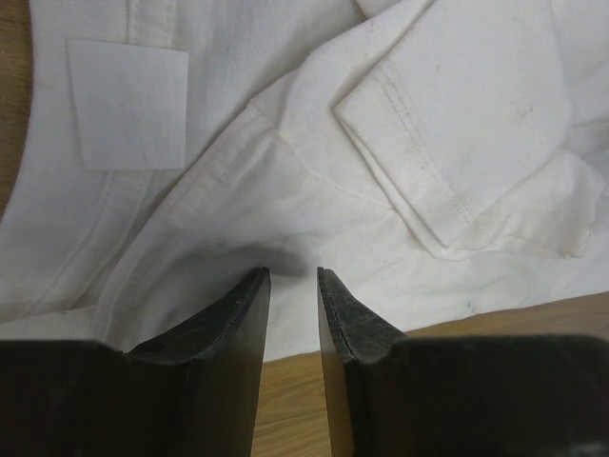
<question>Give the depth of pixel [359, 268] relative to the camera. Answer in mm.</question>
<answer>173</answer>
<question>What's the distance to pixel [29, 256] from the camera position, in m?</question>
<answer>0.102</answer>
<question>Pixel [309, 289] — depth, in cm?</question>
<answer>16.5</answer>
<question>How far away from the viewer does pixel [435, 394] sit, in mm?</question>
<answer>31</answer>
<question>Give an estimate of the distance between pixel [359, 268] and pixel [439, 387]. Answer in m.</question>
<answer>0.142</answer>
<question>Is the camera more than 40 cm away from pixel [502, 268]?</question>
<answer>No.</answer>
